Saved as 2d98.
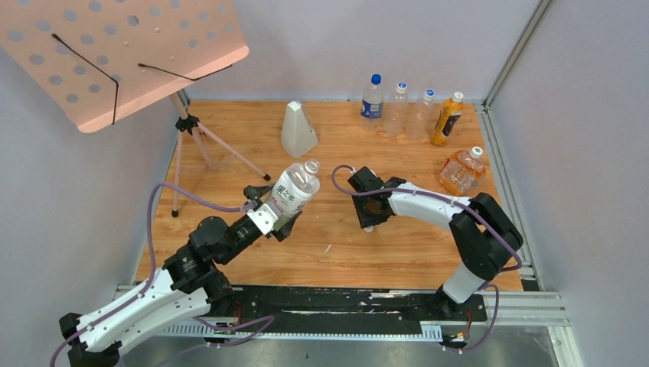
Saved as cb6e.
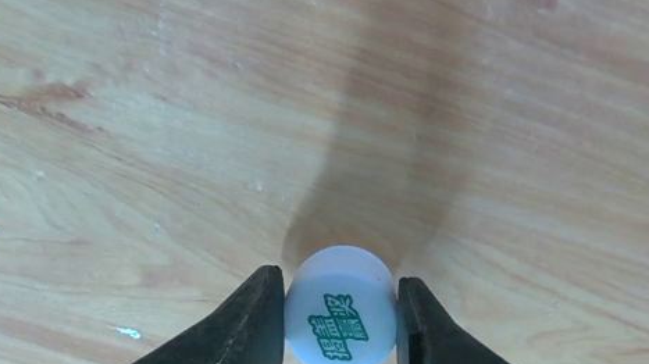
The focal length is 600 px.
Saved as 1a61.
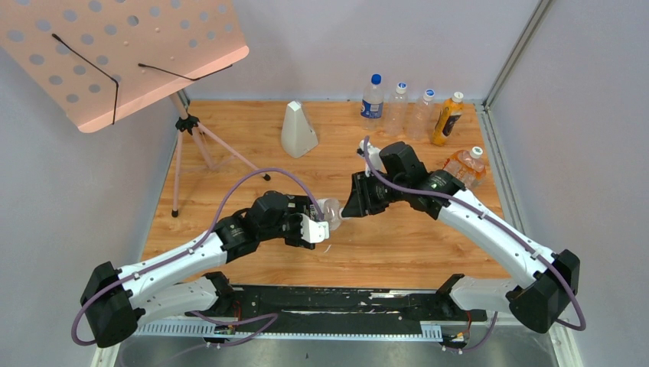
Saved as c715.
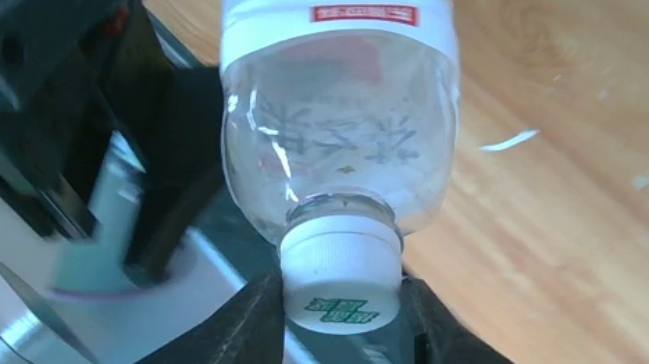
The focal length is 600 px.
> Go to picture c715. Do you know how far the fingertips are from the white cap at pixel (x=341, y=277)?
approximately 0.4 in
